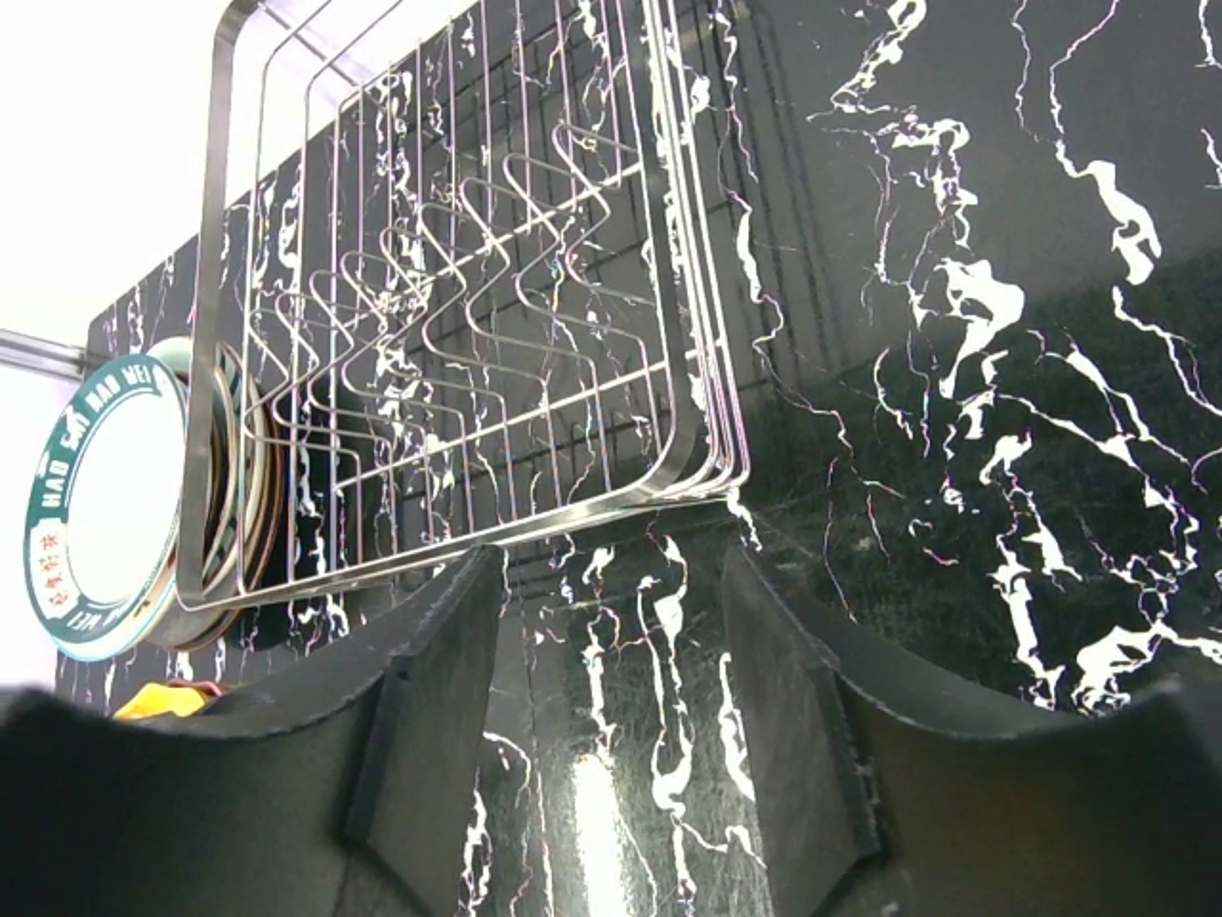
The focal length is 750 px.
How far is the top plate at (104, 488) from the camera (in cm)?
52.9
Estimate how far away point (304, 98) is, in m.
0.582
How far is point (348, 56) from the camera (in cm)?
54.8
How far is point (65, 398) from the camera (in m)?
0.860
